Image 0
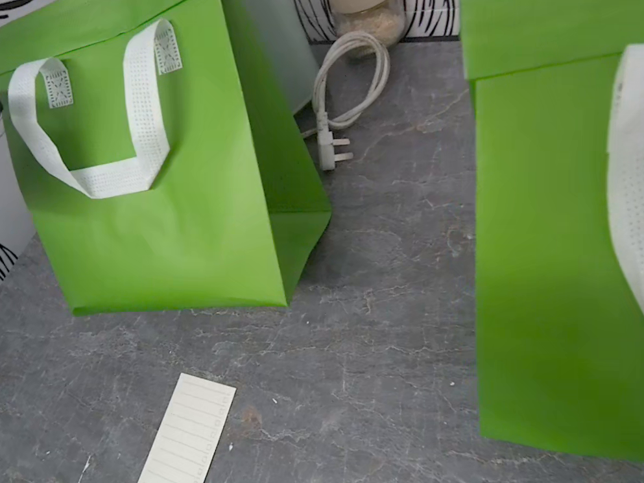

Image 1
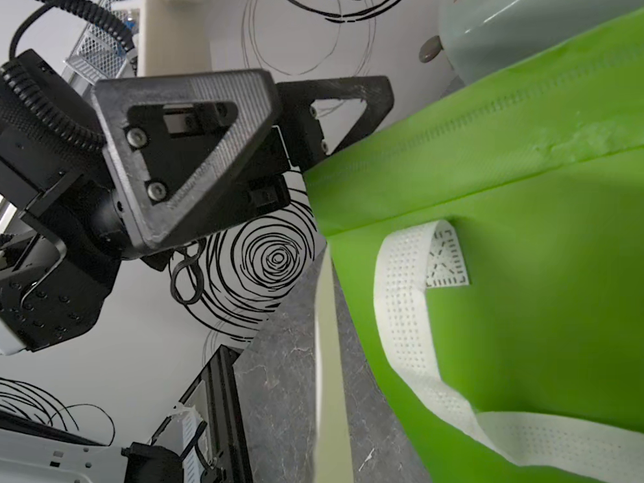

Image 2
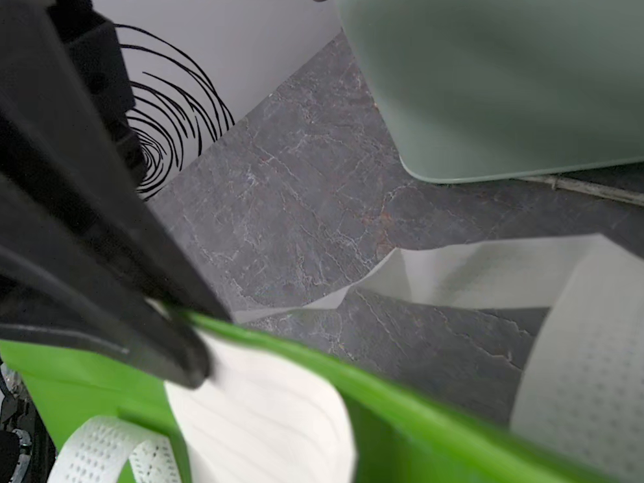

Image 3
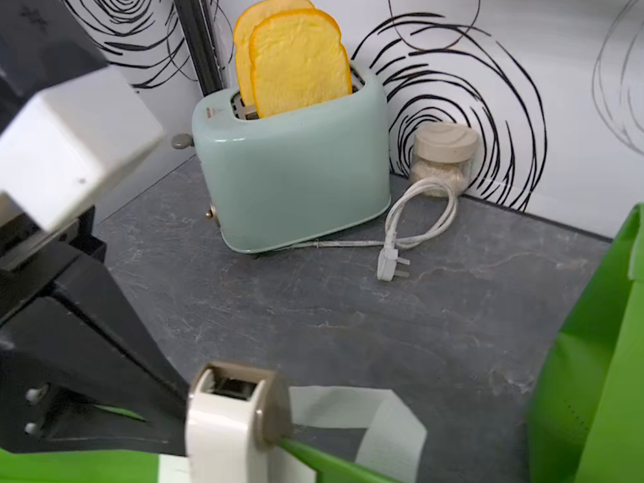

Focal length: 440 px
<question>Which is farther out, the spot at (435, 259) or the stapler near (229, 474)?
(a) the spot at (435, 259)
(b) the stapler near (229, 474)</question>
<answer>(a) the spot at (435, 259)</answer>
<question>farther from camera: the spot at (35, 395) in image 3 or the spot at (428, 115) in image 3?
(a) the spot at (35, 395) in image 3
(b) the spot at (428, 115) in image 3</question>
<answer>(b) the spot at (428, 115) in image 3</answer>
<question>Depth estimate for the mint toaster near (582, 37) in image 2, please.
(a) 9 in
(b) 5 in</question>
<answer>(a) 9 in</answer>
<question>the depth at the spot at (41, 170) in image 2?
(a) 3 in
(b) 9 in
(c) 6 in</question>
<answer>(a) 3 in</answer>
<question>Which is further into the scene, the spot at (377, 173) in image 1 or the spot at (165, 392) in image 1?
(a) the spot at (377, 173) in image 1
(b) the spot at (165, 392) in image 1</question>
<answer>(b) the spot at (165, 392) in image 1</answer>
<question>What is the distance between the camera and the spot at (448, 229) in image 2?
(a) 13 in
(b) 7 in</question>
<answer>(a) 13 in</answer>
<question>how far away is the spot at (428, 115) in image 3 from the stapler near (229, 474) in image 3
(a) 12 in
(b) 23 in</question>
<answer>(b) 23 in</answer>
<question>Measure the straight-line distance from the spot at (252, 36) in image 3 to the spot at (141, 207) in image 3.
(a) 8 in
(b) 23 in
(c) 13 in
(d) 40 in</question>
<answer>(c) 13 in</answer>
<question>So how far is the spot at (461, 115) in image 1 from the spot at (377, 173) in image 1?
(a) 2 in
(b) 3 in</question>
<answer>(a) 2 in</answer>
